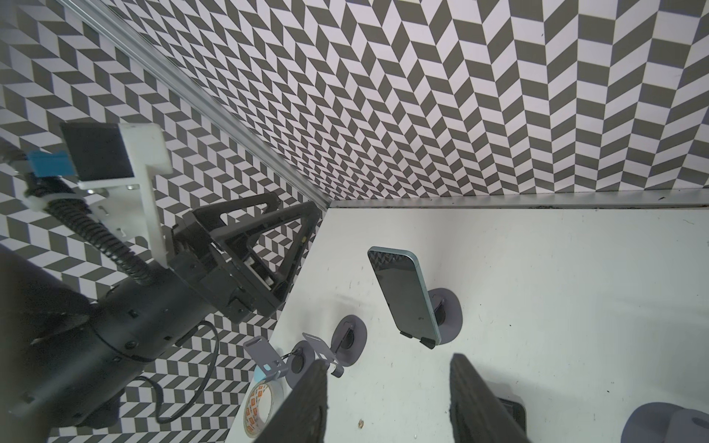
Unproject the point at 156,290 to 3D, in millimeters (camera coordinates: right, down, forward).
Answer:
(-159, 38, 174)

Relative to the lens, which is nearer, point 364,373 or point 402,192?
point 364,373

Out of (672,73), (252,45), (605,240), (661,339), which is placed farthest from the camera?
(252,45)

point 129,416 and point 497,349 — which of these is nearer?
point 497,349

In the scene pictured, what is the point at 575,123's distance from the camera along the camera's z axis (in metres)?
0.291

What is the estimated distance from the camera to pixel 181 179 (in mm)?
507

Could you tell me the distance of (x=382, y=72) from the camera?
327mm

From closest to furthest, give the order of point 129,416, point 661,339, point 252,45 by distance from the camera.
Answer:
point 661,339, point 252,45, point 129,416

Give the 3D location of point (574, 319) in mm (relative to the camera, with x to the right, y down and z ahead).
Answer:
(235, 97, 302)

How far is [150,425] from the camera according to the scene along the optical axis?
489 mm

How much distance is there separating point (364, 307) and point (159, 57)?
22.48 inches

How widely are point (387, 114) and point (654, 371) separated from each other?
16.81 inches

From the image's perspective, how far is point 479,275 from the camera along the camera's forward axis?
0.389m

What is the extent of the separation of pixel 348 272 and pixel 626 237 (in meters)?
0.456

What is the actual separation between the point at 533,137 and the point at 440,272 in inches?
9.10

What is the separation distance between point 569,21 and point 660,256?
0.854 ft

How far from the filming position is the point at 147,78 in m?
0.454

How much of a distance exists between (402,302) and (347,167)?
0.342m

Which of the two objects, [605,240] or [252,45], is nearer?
[605,240]

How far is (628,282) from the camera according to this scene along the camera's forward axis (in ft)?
0.945

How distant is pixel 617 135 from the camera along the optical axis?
11.12 inches

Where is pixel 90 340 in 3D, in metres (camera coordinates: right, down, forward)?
(-0.184, 0.063, 0.156)

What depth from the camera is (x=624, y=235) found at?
309 millimetres
